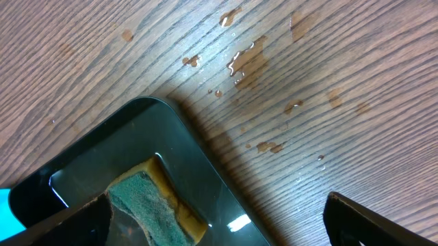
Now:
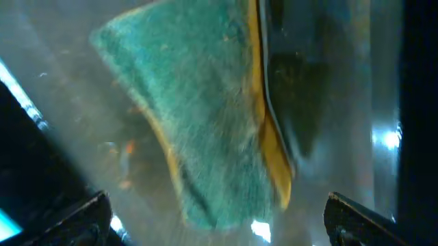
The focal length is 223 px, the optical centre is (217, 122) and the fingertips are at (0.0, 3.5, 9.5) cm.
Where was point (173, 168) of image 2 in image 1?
[145, 236]
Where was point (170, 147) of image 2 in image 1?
[142, 226]
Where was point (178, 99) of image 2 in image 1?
[136, 208]
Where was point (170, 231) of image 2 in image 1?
out of view
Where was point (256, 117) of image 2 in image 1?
[171, 205]
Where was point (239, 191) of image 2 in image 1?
[173, 241]
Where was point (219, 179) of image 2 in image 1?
[163, 238]
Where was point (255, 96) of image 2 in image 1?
[167, 197]
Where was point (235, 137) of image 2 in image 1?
[162, 216]
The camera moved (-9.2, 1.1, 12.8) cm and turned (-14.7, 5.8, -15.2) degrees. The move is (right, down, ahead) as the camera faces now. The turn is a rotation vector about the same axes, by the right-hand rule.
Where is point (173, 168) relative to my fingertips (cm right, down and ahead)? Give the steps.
In image 1: (145, 236)
Lens distortion: small
Without the rotation = (145, 236) rotated by (14.7, -5.8, 15.2) degrees = (107, 151)
Disparity in x = 107 - 173 = -66 px
Pixels from centre = 107 - 217 = -110 px
Depth = (focal length * move right - pixels from centre * move ahead) / disparity = (223 * (-9.2) - (-110) * 12.8) / (-66) = (-2051.6 - (-1408)) / (-66) = -643.6 / (-66) = 9.8 cm
Right of the camera = (x - centre x) * depth / focal length = (173 - 217) * 9.8 / 223 = -1.9 cm
Down from the camera = (y - centre y) * depth / focal length = (168 - 122) * 9.8 / 223 = 2.0 cm
From the fingertips = (right, down, depth) - fingertips = (-1.9, 2.0, 9.8) - (0.0, 3.5, 9.5) = (-1.9, -1.5, 0.3) cm
Is that point where the fingertips would close? maybe
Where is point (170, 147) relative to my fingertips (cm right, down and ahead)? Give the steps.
In image 1: (142, 226)
Lens distortion: small
Without the rotation = (142, 226) rotated by (14.7, -5.8, 15.2) degrees = (105, 141)
Disparity in x = 105 - 170 = -65 px
Pixels from centre = 105 - 217 = -112 px
Depth = (focal length * move right - pixels from centre * move ahead) / disparity = (223 * (-9.2) - (-112) * 12.8) / (-65) = (-2051.6 - (-1433.6)) / (-65) = -618 / (-65) = 9.5 cm
Right of the camera = (x - centre x) * depth / focal length = (170 - 217) * 9.5 / 223 = -2.0 cm
Down from the camera = (y - centre y) * depth / focal length = (147 - 122) * 9.5 / 223 = 1.1 cm
From the fingertips = (right, down, depth) - fingertips = (-2.0, 1.1, 9.5) - (0.0, 3.5, 9.5) = (-2.0, -2.4, 0.0) cm
Is that point where the fingertips would close? no
